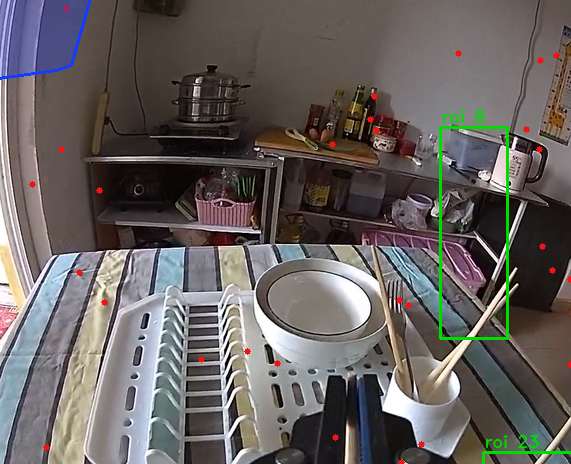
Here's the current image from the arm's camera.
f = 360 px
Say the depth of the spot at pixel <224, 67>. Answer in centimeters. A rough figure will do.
around 153 centimetres
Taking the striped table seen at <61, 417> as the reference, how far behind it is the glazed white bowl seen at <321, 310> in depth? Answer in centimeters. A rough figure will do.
around 13 centimetres
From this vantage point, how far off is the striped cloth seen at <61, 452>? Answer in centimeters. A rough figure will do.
around 26 centimetres
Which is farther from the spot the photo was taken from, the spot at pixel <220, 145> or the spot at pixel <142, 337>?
the spot at pixel <220, 145>
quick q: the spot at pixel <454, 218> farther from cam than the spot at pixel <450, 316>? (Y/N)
Y
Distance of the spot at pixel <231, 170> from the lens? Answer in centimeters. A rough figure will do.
around 133 centimetres
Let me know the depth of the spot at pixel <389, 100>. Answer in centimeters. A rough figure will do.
around 156 centimetres
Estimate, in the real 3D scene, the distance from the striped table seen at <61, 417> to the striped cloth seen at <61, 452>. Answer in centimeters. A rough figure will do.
around 4 centimetres
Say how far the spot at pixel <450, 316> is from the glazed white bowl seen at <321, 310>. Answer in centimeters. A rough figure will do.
around 23 centimetres
